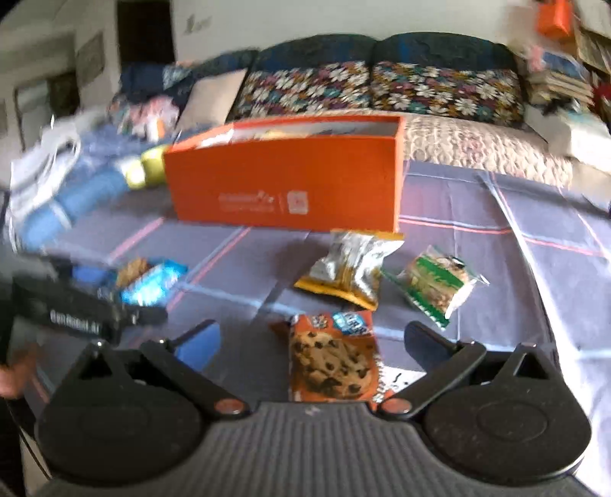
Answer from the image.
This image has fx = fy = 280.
Input: Estimate the true distance between the spot at pixel [506, 337] and the spot at pixel [215, 52]. Use cm. Digits only.
Output: 241.5
Input: How far off is the spot at pixel [317, 184] from the spot at pixel [350, 197] in cm? Digits only.
Output: 3.5
Input: The spot at pixel [451, 124] nearer to the lens than the spot at pixel [317, 184]?
Output: No
Input: How big is the depth gap between the spot at pixel [502, 69] and the spot at pixel [506, 337] in cm? Digits only.
Output: 81.4
Input: What's the camera's distance to the spot at pixel [269, 151] in cm? Digits only.
Output: 26.8
Input: How far off is the spot at pixel [215, 52] from whoever took this picture in cm? Digits only.
Output: 170.7
Input: Is distance camera to the spot at pixel [350, 197] smaller than 45 centimeters?
Output: Yes
